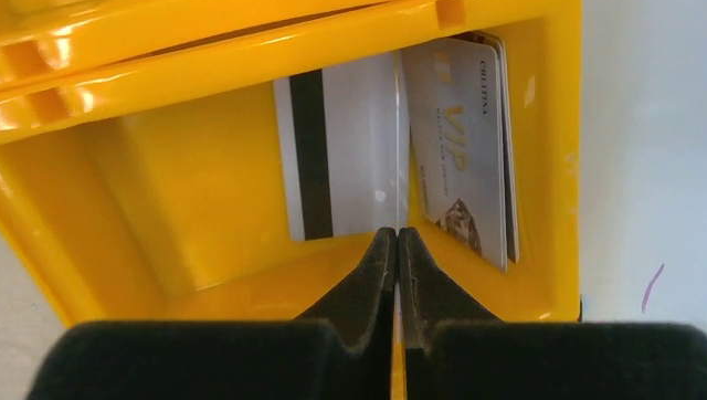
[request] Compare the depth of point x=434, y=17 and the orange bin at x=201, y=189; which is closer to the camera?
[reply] Point x=434, y=17.
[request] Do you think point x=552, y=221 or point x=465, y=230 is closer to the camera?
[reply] Point x=552, y=221.
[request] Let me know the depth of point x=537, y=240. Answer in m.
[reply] 0.155 m.
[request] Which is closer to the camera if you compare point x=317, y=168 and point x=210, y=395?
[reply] Point x=210, y=395.
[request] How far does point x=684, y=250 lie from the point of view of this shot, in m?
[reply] 0.175 m.
